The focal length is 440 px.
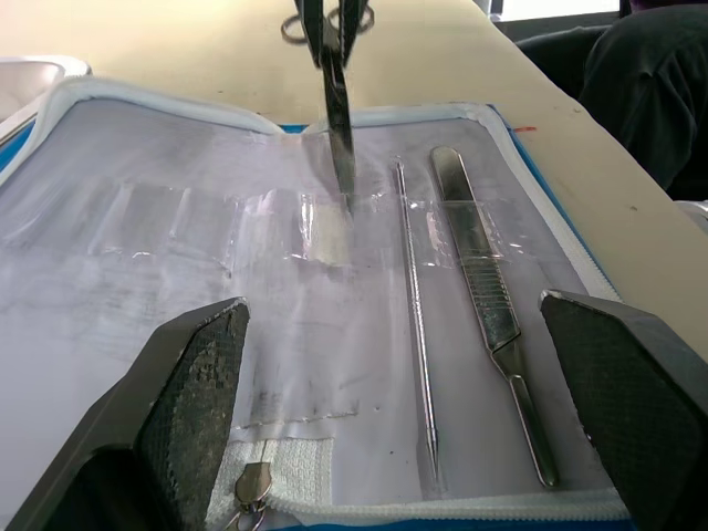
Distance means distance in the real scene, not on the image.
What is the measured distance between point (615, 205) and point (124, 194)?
0.16 meters

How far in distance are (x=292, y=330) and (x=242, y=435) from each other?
0.03 meters

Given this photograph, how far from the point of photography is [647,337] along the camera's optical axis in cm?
6.7

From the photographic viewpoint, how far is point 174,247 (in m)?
0.13

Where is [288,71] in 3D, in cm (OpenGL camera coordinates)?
(-3.8, 11.0, -24.7)

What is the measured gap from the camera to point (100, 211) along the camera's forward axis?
0.463ft

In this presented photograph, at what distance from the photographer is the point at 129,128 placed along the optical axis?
0.578ft

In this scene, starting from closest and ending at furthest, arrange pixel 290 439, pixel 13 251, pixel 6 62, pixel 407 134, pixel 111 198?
pixel 290 439 < pixel 13 251 < pixel 111 198 < pixel 407 134 < pixel 6 62

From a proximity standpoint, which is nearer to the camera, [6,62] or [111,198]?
[111,198]

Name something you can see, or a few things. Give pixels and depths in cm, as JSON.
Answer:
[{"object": "thin probe", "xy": [418, 331], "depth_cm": 10.3}]

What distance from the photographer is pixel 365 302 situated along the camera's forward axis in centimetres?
11.1

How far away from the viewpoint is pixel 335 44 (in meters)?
0.17

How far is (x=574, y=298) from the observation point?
0.284 ft

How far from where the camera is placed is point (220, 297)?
114mm

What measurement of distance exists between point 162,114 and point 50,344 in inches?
4.66

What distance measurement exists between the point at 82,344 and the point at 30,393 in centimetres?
1.4

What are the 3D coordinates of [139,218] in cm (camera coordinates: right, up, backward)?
(-6.9, 1.5, -13.9)

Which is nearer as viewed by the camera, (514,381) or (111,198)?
(514,381)
